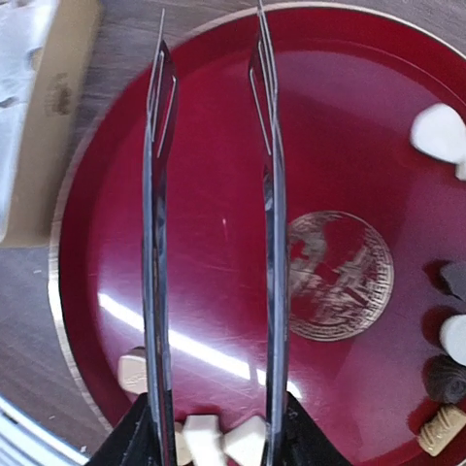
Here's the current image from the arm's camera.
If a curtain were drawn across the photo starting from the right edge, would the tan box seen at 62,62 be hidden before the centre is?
No.
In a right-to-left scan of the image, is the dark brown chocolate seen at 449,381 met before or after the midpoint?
Before.
